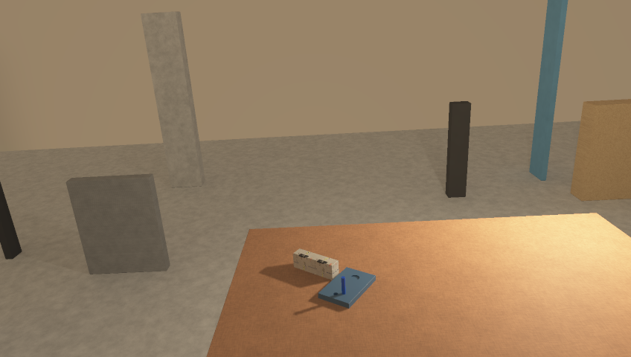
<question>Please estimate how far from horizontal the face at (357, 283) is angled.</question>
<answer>Approximately 2°.</answer>
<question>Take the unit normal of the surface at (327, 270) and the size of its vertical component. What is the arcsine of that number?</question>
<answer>Approximately 0°.</answer>
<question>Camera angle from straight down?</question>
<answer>Approximately 70°.</answer>
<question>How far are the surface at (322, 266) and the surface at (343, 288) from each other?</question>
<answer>Approximately 0.116 m.</answer>
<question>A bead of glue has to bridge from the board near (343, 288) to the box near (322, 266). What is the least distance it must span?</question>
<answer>Approximately 0.009 m.</answer>
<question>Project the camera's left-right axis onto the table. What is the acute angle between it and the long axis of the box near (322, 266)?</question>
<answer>Approximately 36°.</answer>
